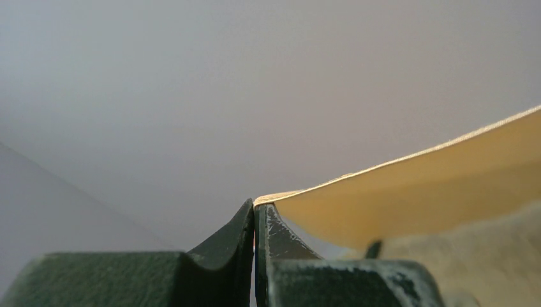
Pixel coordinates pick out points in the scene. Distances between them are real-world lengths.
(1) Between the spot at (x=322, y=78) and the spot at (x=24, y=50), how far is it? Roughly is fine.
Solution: 20 in.
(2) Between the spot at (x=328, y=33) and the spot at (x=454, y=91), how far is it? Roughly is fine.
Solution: 12 in.
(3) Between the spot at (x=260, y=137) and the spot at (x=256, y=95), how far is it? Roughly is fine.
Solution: 3 in.
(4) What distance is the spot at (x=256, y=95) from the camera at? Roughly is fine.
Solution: 20 in.
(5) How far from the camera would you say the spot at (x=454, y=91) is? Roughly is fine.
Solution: 22 in.
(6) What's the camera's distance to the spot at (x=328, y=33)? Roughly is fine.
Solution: 19 in.
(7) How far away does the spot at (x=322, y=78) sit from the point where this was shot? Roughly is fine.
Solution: 20 in.
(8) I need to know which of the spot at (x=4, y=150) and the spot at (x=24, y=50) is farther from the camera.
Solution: The spot at (x=4, y=150).
